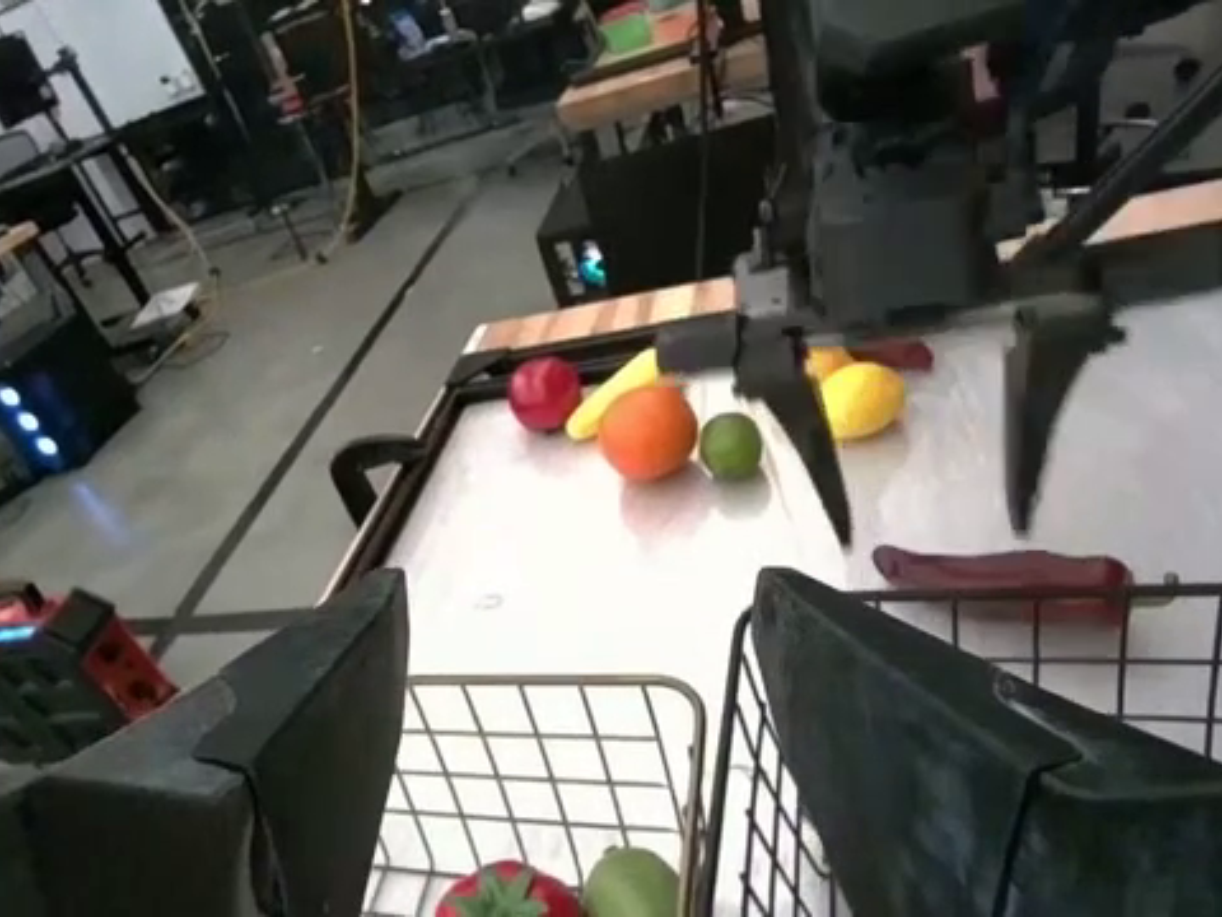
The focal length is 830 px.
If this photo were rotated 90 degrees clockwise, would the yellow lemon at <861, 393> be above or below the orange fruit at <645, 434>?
Below
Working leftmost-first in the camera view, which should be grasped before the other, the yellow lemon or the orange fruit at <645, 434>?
The orange fruit
